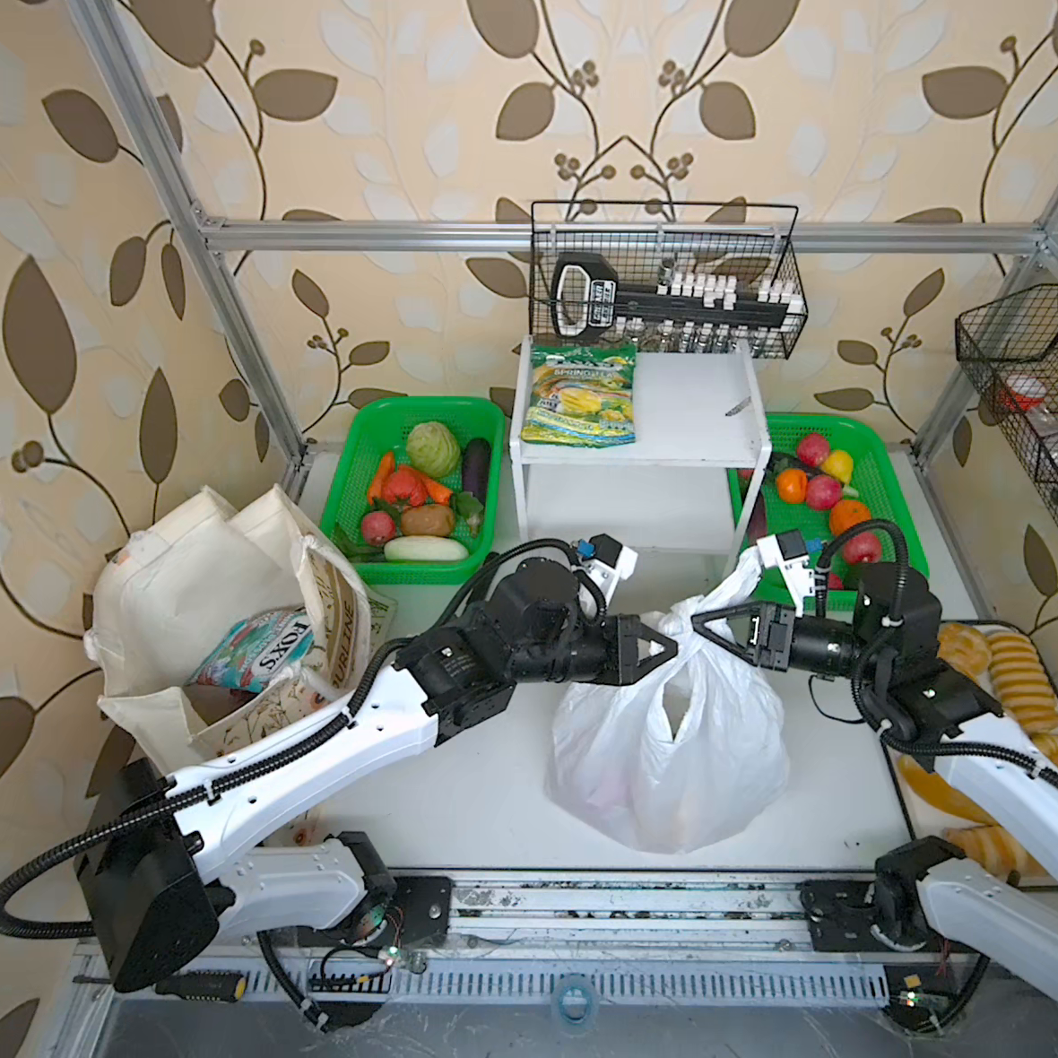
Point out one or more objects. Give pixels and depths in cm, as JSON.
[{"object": "small orange persimmon", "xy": [792, 483], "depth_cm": 110.4}, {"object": "white radish", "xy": [403, 549], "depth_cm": 103.4}, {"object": "green cabbage", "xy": [433, 448], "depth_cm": 110.4}, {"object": "red tomato", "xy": [405, 483], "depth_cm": 108.5}, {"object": "dark purple eggplant", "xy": [476, 477], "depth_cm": 112.3}, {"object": "brown potato", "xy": [418, 520], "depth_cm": 104.5}]
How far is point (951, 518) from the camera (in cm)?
119.0
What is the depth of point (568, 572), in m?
0.571
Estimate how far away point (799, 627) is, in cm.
65.8
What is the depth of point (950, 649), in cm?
91.9
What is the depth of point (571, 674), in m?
0.610
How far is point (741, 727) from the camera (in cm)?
70.7
